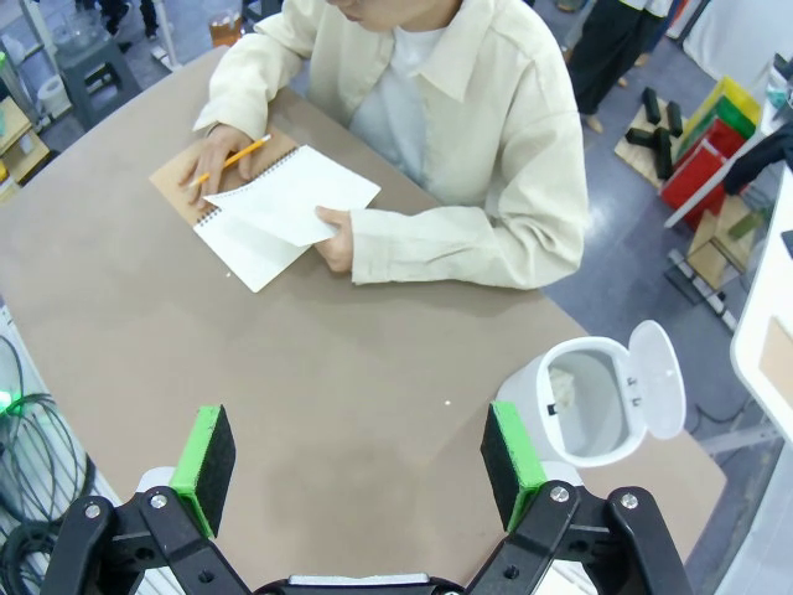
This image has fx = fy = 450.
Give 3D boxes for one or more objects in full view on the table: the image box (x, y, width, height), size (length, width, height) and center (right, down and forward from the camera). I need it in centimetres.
white trash bin: [497, 321, 189, 146]; [13.0, 12.9, 21.9]; [19.2, 11.2, 43.8] cm

